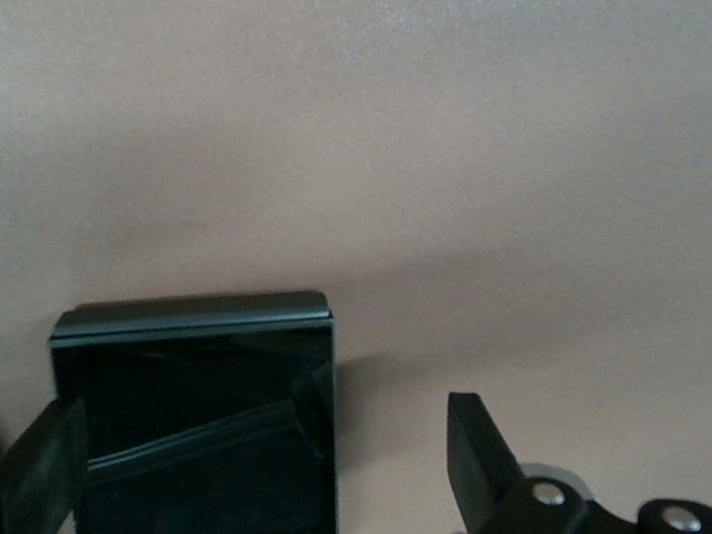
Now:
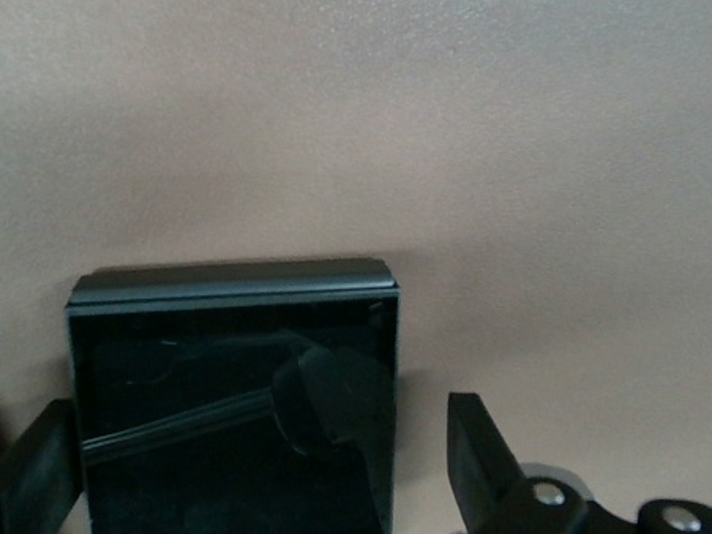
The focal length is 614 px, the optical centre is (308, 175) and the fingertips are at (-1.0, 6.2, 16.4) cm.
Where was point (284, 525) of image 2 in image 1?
[243, 525]
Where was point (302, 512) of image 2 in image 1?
[258, 514]
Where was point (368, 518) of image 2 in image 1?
[317, 520]
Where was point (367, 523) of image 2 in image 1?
[316, 524]
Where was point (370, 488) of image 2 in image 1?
[317, 492]
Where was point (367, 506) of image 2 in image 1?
[315, 508]
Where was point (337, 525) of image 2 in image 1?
[289, 525]
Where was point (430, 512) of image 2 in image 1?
[376, 514]
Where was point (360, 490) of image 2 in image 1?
[308, 494]
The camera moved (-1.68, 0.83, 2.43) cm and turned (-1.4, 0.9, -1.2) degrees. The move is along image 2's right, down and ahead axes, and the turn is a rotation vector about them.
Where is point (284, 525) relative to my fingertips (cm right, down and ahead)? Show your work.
Match in image 1: (243, 525)
Lens distortion: small
With the camera's turn undone = (243, 525) rotated by (1.4, -0.9, 1.2) degrees = (227, 505)
Disparity in x = 227 - 284 = -57 px
Pixels from centre = 227 - 308 = -81 px
Depth = (focal length · move right - pixels from centre · move ahead) / disparity = (614 · (-1.68) - (-81) · 2.43) / (-57) = (-1031.52 - (-196.83)) / (-57) = -834.69 / (-57) = 14.6 cm
Right of the camera = (x - centre x) · depth / focal length = (284 - 308) · 14.6 / 614 = -0.6 cm
Down from the camera = (y - centre y) · depth / focal length = (525 - 175) · 14.6 / 614 = 8.3 cm
From the fingertips = (right, down, depth) - fingertips = (-0.6, 8.3, 14.6) - (-1.0, 6.2, 16.4) = (0.4, 2.1, -1.8) cm
Would closing now pinch that exact spot? no
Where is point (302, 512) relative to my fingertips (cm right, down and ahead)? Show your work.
Match in image 1: (258, 514)
Lens distortion: small
With the camera's turn undone = (258, 514) rotated by (1.4, -0.9, 1.2) degrees = (242, 494)
Disparity in x = 242 - 302 = -60 px
Pixels from centre = 242 - 308 = -66 px
Depth = (focal length · move right - pixels from centre · move ahead) / disparity = (614 · (-1.68) - (-66) · 2.43) / (-60) = (-1031.52 - (-160.38)) / (-60) = -871.14 / (-60) = 14.5 cm
Right of the camera = (x - centre x) · depth / focal length = (302 - 308) · 14.5 / 614 = -0.1 cm
Down from the camera = (y - centre y) · depth / focal length = (512 - 175) · 14.5 / 614 = 8.0 cm
From the fingertips = (right, down, depth) - fingertips = (-0.1, 8.0, 14.5) - (-1.0, 6.2, 16.4) = (0.9, 1.8, -1.9) cm
Would closing now pinch that exact spot? maybe
